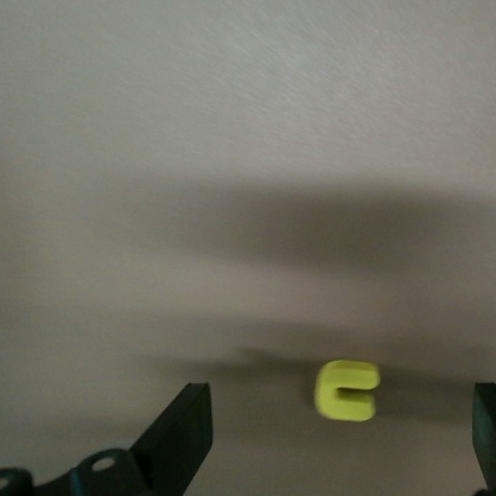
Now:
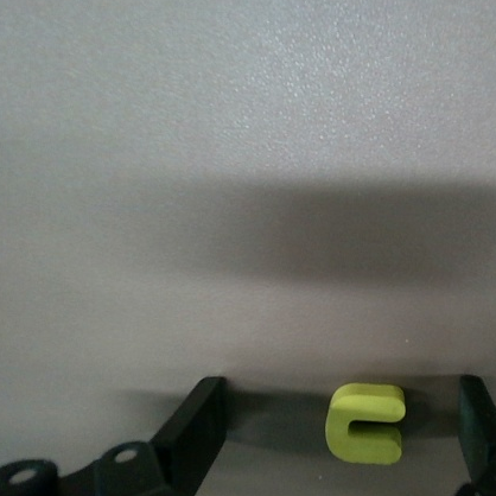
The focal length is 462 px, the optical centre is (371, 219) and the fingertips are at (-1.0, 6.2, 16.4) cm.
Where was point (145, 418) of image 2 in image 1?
[161, 379]
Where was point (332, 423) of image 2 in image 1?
[321, 388]
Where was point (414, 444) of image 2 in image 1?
[386, 405]
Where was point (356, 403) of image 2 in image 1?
[340, 375]
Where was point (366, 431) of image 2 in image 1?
[347, 395]
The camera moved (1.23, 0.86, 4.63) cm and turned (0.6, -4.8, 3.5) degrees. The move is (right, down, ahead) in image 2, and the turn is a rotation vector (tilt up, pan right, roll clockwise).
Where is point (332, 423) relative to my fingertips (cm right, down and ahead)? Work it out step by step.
In image 1: (321, 388)
Lens distortion: small
Corrected for the turn = (321, 388) rotated by (-0.6, 4.8, -3.5) degrees = (370, 394)
Disparity in x = 370 − 332 = 38 px
Pixels from centre = 370 − 371 = -1 px
Depth = (focal length × move right − pixels from centre × move ahead) / disparity = (462 × 1.23 − (-1) × 4.63) / 38 = (568.26 − (-4.63)) / 38 = 572.89 / 38 = 15.1 cm
Right of the camera = (x − centre x) × depth / focal length = (332 − 371) × 15.1 / 462 = -1.3 cm
Down from the camera = (y − centre y) × depth / focal length = (423 − 219) × 15.1 / 462 = 6.7 cm
Offset = (right, down, depth) − fingertips = (-1.3, 6.7, 15.1) − (-1.0, 6.2, 16.4) = (-0.3, 0.5, -1.3) cm
Between the fingers? yes
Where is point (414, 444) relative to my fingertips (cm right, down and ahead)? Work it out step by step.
In image 1: (386, 405)
Lens distortion: small
Corrected for the turn = (386, 405) rotated by (-0.6, 4.8, -3.5) degrees = (437, 410)
Disparity in y = 410 − 444 = -34 px
Pixels from centre = 410 − 219 = 191 px
Depth = (focal length × move down − pixels from centre × move ahead) / disparity = (462 × 0.86 − 191 × 4.63) / (-34) = (397.32 − 884.33) / (-34) = -487.01 / (-34) = 14.3 cm
Right of the camera = (x − centre x) × depth / focal length = (414 − 371) × 14.3 / 462 = 1.3 cm
Down from the camera = (y − centre y) × depth / focal length = (444 − 219) × 14.3 / 462 = 7.0 cm
Offset = (right, down, depth) − fingertips = (1.3, 7.0, 14.3) − (-1.0, 6.2, 16.4) = (2.3, 0.8, -2.1) cm
Between the fingers? maybe
